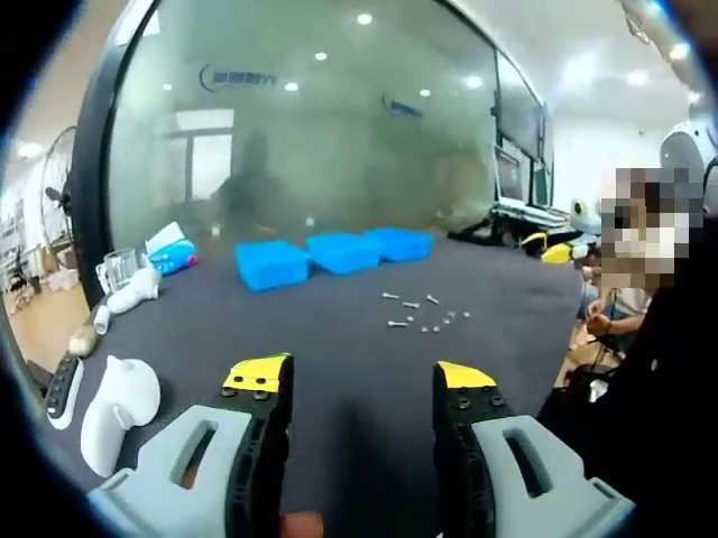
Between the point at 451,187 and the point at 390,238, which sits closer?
the point at 390,238

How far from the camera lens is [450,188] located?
1051mm

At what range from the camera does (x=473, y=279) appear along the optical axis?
50.8 centimetres

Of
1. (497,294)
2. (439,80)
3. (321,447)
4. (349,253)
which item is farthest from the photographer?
(439,80)

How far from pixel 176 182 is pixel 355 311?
0.582m

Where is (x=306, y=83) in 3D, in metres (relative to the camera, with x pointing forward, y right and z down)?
(0.599, -0.197, -0.592)

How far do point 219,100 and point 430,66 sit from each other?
97.2 centimetres

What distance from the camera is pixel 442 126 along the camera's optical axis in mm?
958

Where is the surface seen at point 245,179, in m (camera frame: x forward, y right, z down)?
(0.576, -0.340, -0.234)

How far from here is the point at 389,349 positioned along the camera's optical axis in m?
0.284

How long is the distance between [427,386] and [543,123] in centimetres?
157.0

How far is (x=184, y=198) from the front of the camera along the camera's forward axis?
0.486 metres

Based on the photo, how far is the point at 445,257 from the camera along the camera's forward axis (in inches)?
27.91

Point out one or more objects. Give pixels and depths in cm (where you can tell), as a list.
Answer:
- blue-and-white pack (168, 251): 42.8 cm
- dark grey cloth-covered counter (337, 336): 31.7 cm
- dark remote-like handset (58, 389)

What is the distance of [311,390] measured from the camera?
213 millimetres

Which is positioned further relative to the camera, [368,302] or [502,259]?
[502,259]

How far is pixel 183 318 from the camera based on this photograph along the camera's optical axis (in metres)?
0.296

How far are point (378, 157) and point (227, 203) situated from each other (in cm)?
53.9
